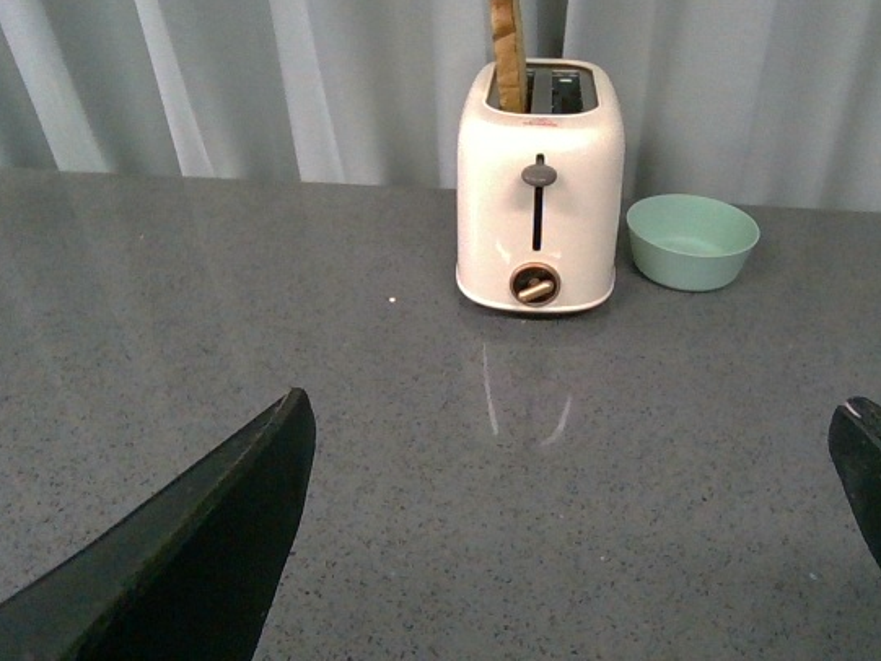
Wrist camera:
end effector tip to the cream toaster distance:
37.3 cm
